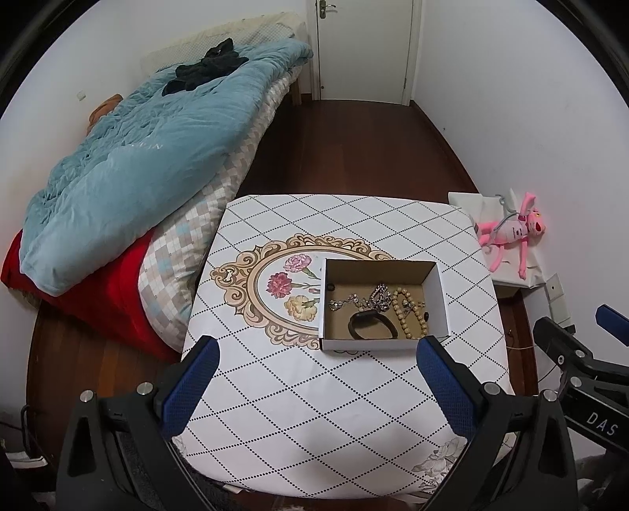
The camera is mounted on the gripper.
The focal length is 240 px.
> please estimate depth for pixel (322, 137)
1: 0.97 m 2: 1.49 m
2
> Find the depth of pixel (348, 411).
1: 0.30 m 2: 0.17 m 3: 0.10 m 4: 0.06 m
1
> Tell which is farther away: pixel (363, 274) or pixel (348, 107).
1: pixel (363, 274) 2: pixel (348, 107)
2
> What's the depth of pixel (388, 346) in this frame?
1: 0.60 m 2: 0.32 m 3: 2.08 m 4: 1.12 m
2
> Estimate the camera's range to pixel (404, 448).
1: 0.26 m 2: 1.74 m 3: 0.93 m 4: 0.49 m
1
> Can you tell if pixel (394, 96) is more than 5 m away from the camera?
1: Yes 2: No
2
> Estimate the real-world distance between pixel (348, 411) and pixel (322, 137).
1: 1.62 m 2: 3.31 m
1
